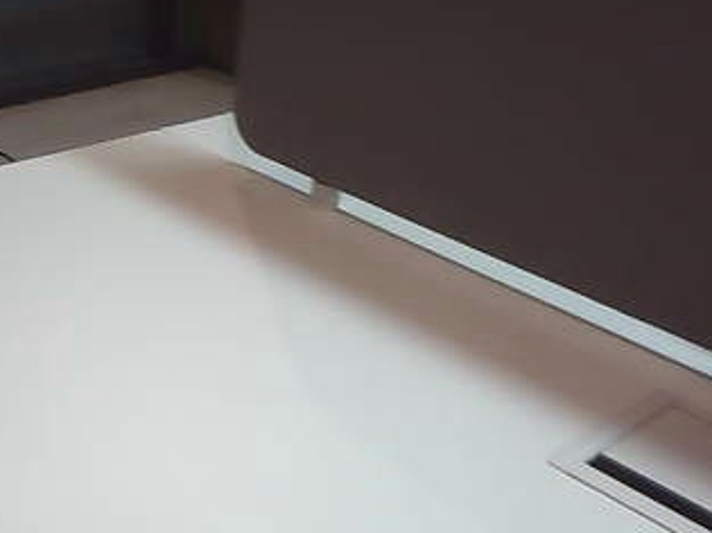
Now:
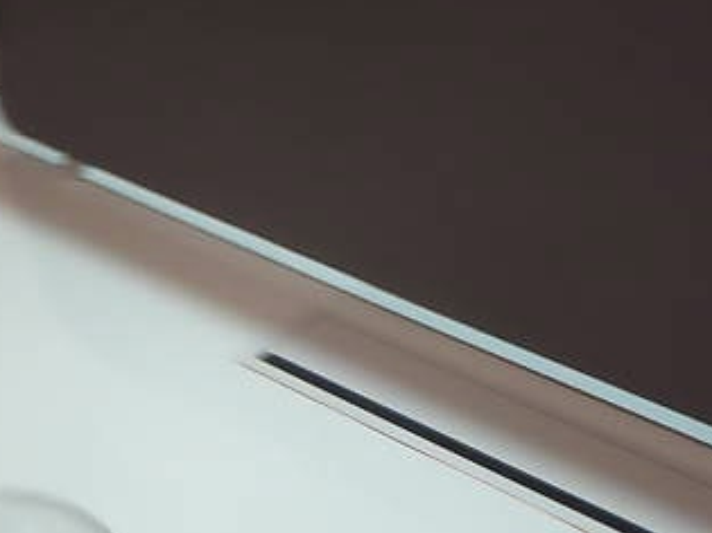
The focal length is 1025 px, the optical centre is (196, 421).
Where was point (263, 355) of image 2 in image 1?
[592, 459]
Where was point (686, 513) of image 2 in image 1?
out of view
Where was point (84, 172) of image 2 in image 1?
[337, 201]
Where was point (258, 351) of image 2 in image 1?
[586, 452]
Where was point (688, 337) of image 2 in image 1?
out of view
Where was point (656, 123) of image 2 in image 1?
out of view
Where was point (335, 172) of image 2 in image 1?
[707, 207]
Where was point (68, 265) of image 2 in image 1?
[317, 314]
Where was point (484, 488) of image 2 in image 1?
out of view
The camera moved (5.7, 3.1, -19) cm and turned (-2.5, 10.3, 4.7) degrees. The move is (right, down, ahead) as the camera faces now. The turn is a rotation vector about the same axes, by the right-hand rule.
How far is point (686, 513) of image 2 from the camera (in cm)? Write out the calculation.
Match in image 1: out of view, so can't triangulate
Depth ≈ 65.3 cm
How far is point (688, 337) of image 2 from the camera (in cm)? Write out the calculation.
Match in image 1: out of view, so can't triangulate
Depth ≈ 69.1 cm
